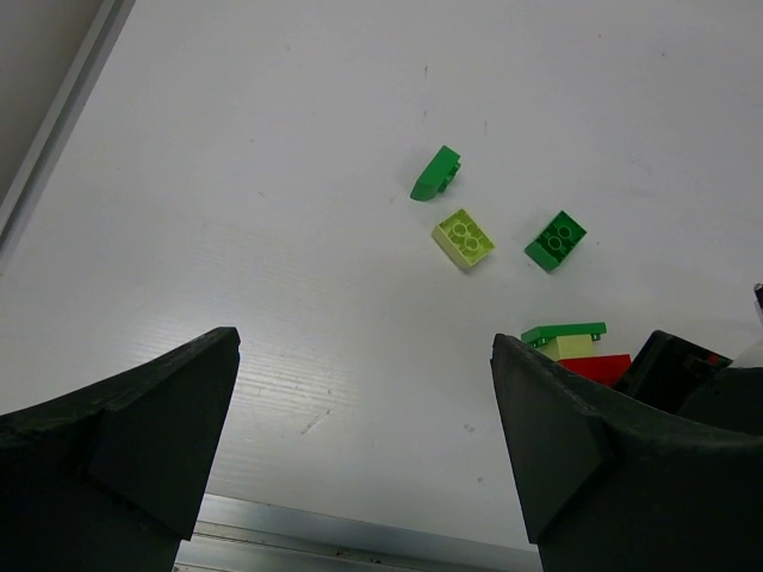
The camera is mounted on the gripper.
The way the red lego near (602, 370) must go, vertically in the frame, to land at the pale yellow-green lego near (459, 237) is up.
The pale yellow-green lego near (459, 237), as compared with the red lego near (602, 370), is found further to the left in the image.
